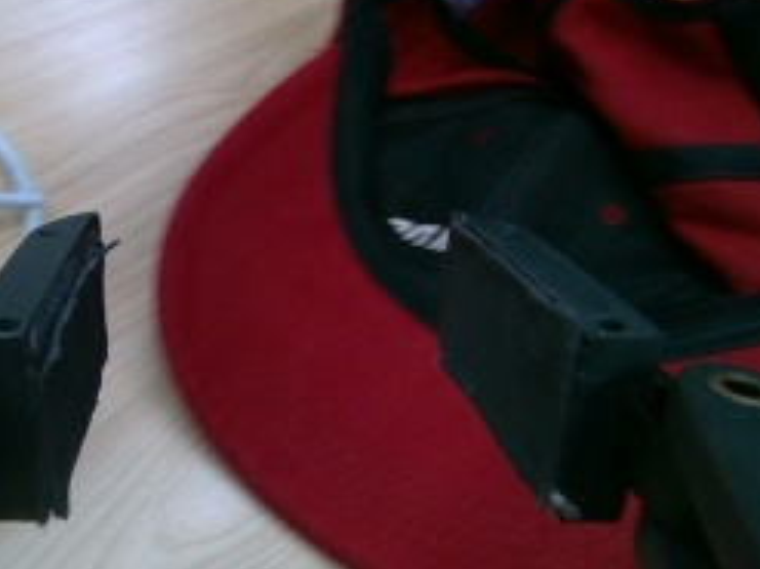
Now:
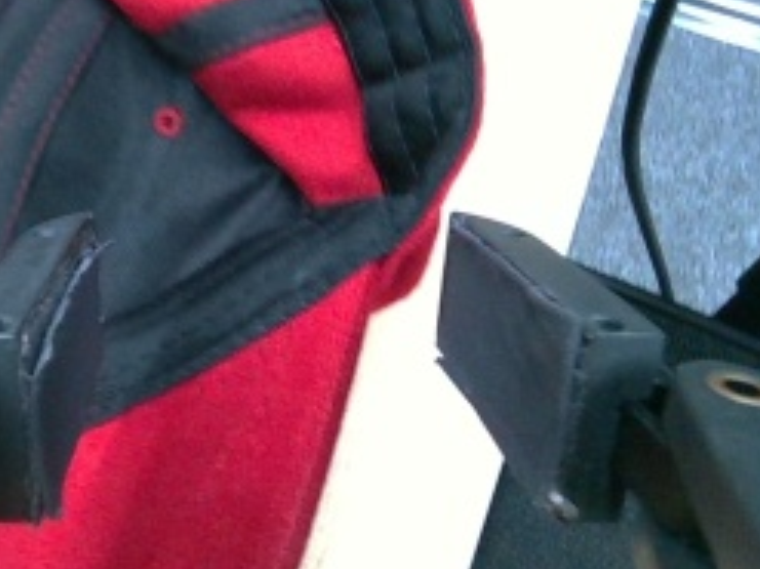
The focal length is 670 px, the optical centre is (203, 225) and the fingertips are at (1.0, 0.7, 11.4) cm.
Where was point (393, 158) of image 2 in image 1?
out of view
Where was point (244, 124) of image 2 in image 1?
[683, 231]
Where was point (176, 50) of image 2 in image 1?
[639, 169]
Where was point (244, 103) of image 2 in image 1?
[687, 216]
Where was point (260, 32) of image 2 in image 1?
[716, 172]
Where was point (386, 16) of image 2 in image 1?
out of view
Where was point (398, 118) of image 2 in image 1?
out of view
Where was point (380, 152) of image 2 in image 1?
out of view
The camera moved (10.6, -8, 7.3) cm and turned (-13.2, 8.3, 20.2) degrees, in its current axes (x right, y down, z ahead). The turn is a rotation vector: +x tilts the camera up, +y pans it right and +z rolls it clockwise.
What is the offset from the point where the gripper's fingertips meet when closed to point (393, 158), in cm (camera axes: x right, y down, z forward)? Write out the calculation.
In image 1: out of view, so can't triangulate
Depth ≈ 16.4 cm
Right of the camera = (x - centre x) * depth / focal length = (393 - 203) * 16.4 / 670 = 4.7 cm
Down from the camera = (y - centre y) * depth / focal length = (158 - 225) * 16.4 / 670 = -1.6 cm
Offset = (right, down, depth) - fingertips = (4.7, -1.6, 16.4) - (1.0, 0.7, 11.4) = (3.7, -2.3, 5.0) cm
Between the fingers? no
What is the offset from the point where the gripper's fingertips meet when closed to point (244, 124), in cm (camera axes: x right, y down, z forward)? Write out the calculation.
In image 1: (683, 231)
Lens distortion: small
Without the rotation = (683, 231) rotated by (13.2, -8.3, -20.2) degrees = (518, -63)
Parallax in x = 518 - 244 = 274 px
Pixels from centre = 518 - 203 = 315 px
Depth = (focal length * move right - pixels from centre * move ahead) / parallax = (670 * 10.6 - 315 * 7.3) / 274 = (7102 - 2299.5) / 274 = 4802.5 / 274 = 17.5 cm
Right of the camera = (x - centre x) * depth / focal length = (244 - 203) * 17.5 / 670 = 1.1 cm
Down from the camera = (y - centre y) * depth / focal length = (124 - 225) * 17.5 / 670 = -2.6 cm
Offset = (right, down, depth) - fingertips = (1.1, -2.6, 17.5) - (1.0, 0.7, 11.4) = (0.1, -3.3, 6.1) cm
Between the fingers? no
